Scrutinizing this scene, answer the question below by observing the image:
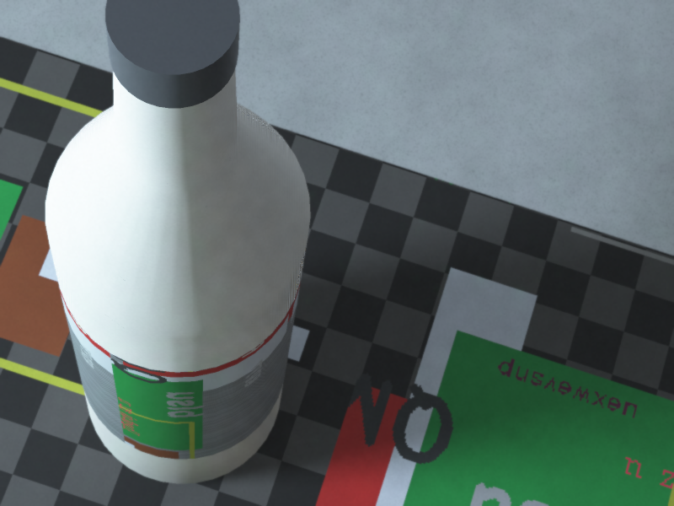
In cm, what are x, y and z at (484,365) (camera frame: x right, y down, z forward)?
(5.9, 4.5, 66.2)

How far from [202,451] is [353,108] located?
2.711 ft

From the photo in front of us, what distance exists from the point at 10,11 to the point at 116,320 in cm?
98.8

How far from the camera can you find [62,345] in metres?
0.65

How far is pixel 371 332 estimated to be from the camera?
664mm

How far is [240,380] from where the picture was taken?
1.721ft

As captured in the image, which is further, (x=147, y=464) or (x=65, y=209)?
(x=147, y=464)

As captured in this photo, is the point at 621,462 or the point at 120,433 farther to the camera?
the point at 621,462

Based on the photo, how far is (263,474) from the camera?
25.19 inches

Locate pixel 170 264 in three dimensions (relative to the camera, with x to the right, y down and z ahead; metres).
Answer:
(-0.044, 0.003, 0.442)

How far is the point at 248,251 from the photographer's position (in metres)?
0.45

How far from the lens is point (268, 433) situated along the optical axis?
0.64m

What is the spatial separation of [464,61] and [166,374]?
0.95 meters

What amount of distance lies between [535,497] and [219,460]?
0.415 feet

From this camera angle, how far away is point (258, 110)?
1.39m

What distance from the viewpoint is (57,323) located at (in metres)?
0.66

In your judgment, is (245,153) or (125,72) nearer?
(125,72)
